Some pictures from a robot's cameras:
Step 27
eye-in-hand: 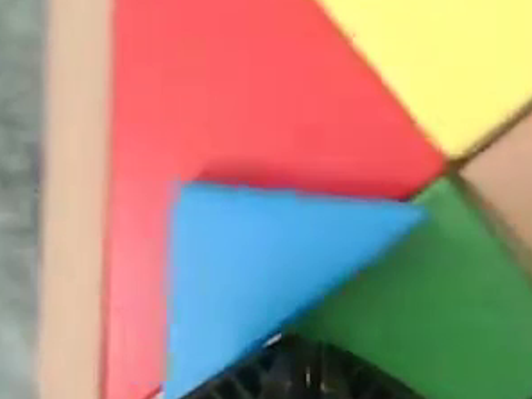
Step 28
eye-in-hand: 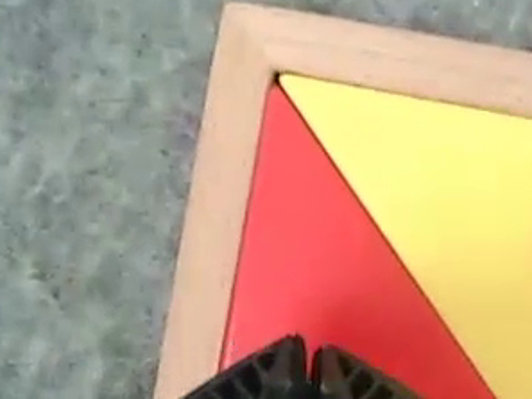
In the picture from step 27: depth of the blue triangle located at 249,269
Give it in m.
Approximately 0.129 m.
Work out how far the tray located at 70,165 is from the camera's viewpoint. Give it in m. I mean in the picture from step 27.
0.138 m, roughly.
